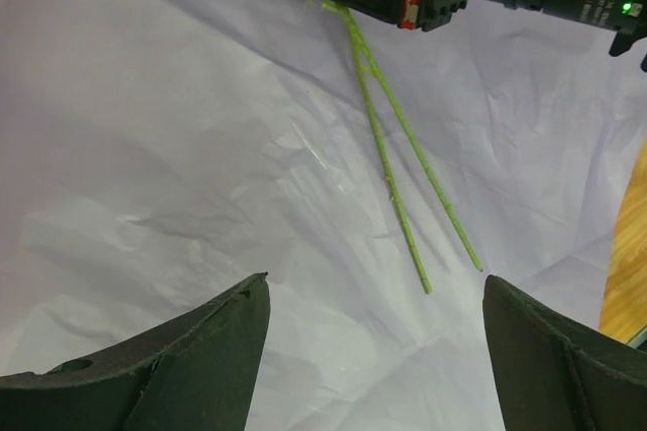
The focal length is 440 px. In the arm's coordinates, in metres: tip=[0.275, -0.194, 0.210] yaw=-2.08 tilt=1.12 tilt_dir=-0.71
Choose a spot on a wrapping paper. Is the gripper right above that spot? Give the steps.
Wrapping paper: at (163, 169)
Where the gripper would land: (275, 299)
Error right in the picture ≈ -0.085 m
Error up in the picture ≈ 0.088 m
Picture right, in the arm's axes = (cos(yaw), sin(yaw)) = (cos(-2.08), sin(-2.08)) = (-0.487, -0.873)
Picture up, in the arm's axes = (-sin(yaw), cos(yaw)) = (0.873, -0.487)
Move = error right × picture right + error up × picture up = -0.085 × (-0.487, -0.873) + 0.088 × (0.873, -0.487) = (0.118, 0.031) m
New position = tip + move = (0.275, -0.194) + (0.118, 0.031) = (0.393, -0.163) m
Length of the move = √(0.118² + 0.031²) = 0.122 m
Lined up (within 0.02 m)? 0.122 ≥ 0.02, so no
